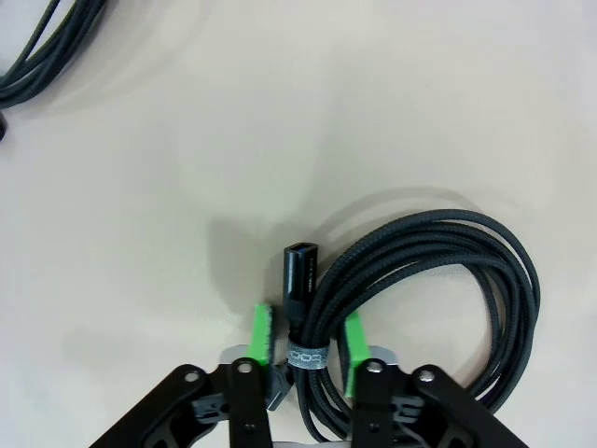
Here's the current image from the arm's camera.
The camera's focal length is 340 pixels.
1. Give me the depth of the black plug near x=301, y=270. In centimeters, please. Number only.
13.5
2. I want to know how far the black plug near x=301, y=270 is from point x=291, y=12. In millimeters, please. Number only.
105
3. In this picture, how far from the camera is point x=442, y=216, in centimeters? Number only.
13.3
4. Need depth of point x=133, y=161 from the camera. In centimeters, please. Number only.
13.6
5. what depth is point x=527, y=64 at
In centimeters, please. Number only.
11.8
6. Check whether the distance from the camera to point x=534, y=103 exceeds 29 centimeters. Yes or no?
No
